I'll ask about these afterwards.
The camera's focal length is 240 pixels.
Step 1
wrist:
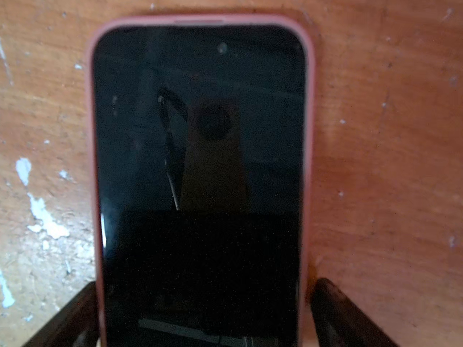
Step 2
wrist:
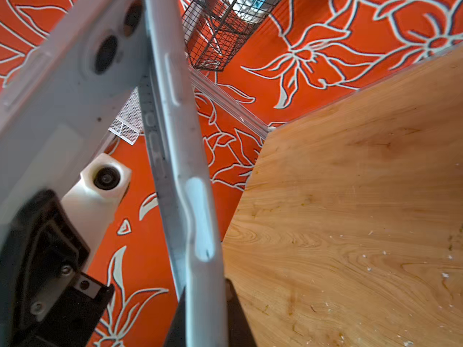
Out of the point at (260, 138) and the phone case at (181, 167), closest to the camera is the phone case at (181, 167).
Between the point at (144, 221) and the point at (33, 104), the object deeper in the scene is the point at (144, 221).
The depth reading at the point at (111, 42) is 0.086 metres.
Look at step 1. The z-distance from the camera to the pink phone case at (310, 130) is 0.086 metres.
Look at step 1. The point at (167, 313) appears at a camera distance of 0.093 metres.
